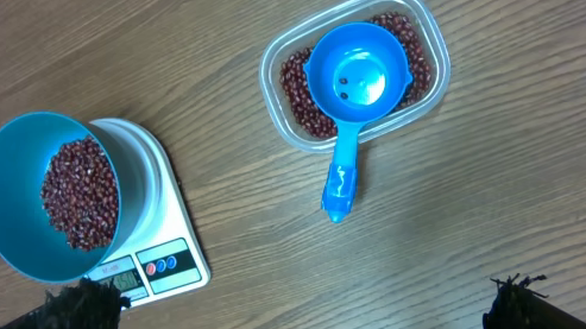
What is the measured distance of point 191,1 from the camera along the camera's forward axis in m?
0.441

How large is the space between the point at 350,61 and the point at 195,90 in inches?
7.26

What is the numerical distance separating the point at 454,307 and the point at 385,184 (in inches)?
5.71

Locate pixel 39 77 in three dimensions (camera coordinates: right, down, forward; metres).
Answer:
(-0.321, -0.110, 0.496)

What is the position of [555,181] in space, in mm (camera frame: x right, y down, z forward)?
(255, 16, 362)

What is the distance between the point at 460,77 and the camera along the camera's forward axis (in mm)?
377

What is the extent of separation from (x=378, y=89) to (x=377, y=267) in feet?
0.615

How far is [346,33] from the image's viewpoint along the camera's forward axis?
339 mm

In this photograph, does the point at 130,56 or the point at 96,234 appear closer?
the point at 96,234

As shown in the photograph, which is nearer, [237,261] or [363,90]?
[363,90]

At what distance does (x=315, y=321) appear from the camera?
0.430 meters

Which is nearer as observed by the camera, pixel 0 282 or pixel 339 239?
pixel 339 239

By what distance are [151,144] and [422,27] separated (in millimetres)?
307

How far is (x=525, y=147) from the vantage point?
0.367m

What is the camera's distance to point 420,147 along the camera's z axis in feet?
1.282

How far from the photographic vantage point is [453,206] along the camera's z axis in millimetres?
387

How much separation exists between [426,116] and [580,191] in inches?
6.37

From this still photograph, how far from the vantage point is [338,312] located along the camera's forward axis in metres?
0.423

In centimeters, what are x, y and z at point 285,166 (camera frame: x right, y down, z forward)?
(-0.7, 0.3, 42.6)

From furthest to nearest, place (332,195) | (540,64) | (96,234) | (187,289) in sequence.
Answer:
(187,289)
(96,234)
(540,64)
(332,195)

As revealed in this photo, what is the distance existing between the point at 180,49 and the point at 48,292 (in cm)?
33.4

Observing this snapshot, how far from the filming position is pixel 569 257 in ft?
1.191

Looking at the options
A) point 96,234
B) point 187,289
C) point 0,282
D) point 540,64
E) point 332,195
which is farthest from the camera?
point 0,282
